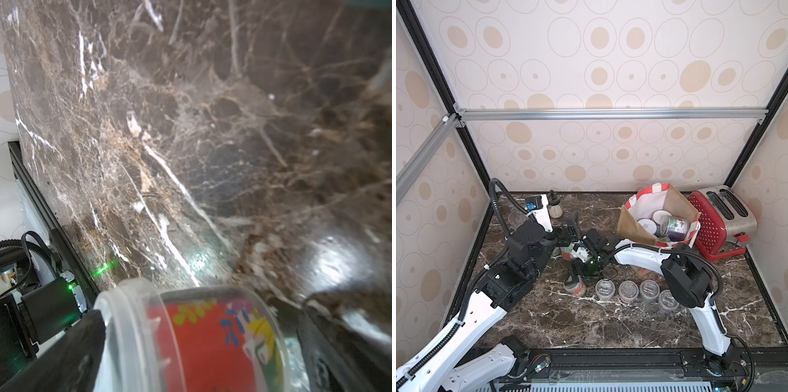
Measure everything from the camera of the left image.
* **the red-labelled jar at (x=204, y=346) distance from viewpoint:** 8 centimeters.
